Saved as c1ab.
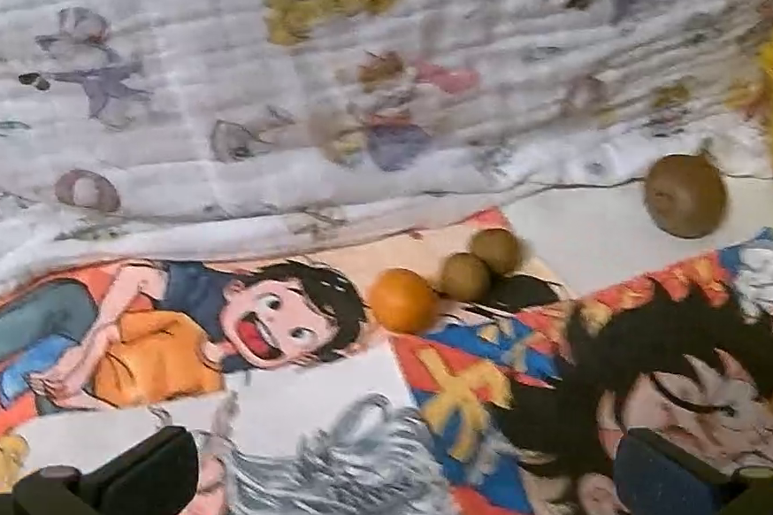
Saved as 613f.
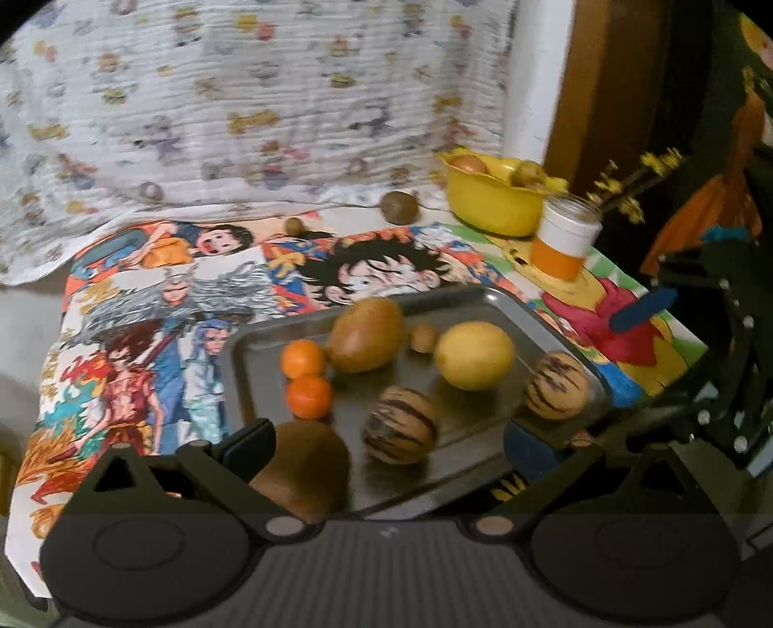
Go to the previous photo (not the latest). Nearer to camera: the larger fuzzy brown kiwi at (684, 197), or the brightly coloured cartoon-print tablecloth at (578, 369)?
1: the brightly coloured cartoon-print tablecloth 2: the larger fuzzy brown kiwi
1
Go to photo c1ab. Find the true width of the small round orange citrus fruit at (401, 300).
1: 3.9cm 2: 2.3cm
1
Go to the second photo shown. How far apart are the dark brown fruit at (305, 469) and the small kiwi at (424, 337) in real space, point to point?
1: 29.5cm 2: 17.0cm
2
